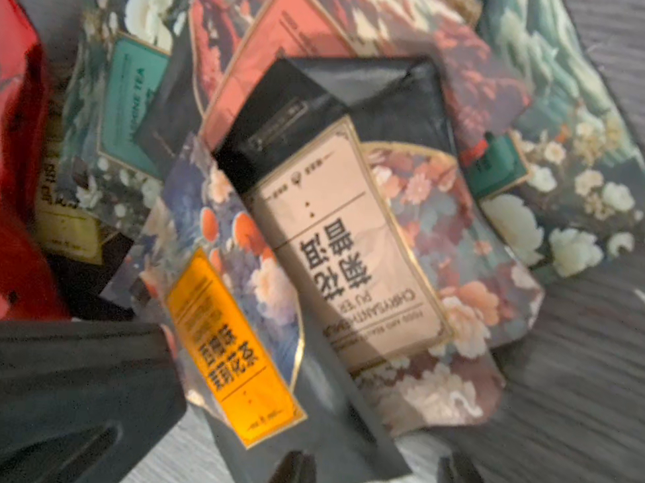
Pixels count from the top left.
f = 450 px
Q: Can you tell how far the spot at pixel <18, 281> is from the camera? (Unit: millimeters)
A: 162 millimeters
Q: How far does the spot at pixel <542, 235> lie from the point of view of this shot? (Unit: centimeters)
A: 8.8 centimeters
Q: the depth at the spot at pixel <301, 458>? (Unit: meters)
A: 0.096 meters
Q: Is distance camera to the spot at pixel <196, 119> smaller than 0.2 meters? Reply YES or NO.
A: YES
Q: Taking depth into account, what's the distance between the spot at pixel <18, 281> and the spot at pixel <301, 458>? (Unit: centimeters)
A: 11.7 centimeters
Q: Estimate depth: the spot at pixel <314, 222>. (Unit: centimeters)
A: 9.6 centimeters
